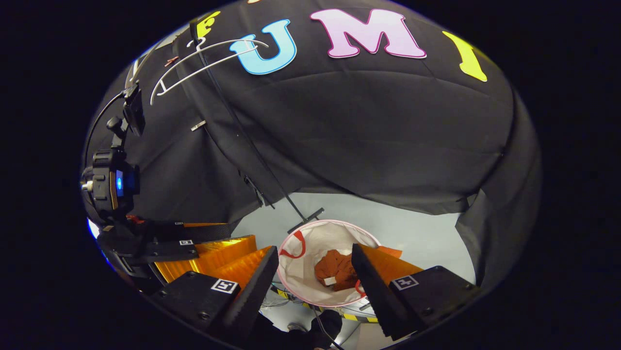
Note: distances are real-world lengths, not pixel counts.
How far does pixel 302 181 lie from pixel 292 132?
1.772 ft

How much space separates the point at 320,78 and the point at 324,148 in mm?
412

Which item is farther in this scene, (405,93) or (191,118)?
(191,118)

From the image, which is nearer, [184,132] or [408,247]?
[184,132]

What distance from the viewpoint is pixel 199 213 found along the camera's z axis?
1.187m

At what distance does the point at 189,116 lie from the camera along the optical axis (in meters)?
0.655

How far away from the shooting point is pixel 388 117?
0.510 m

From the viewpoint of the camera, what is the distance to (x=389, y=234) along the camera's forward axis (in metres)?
0.941

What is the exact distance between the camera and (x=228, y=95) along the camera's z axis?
24.65 inches

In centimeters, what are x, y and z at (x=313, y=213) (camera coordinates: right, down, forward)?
(1.6, 32.0, 125.3)

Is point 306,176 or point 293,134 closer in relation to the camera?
point 293,134

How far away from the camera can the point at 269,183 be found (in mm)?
1345

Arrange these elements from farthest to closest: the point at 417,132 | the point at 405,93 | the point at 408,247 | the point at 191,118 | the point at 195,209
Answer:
the point at 195,209, the point at 408,247, the point at 191,118, the point at 417,132, the point at 405,93

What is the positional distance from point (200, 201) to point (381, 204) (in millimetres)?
1554

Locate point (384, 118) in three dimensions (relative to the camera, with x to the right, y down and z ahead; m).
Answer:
(0.291, -0.272, 0.520)

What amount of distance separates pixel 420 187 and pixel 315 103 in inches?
31.38

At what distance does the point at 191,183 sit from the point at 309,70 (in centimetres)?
121.9

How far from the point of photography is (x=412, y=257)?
2.523 feet

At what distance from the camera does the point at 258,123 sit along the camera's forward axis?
0.760m

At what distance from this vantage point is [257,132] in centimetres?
83.2

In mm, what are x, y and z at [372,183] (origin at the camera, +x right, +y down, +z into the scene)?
(375, 31, 901)

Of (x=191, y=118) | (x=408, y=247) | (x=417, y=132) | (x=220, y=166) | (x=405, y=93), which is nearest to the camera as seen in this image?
(x=405, y=93)

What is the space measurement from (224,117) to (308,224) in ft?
2.738
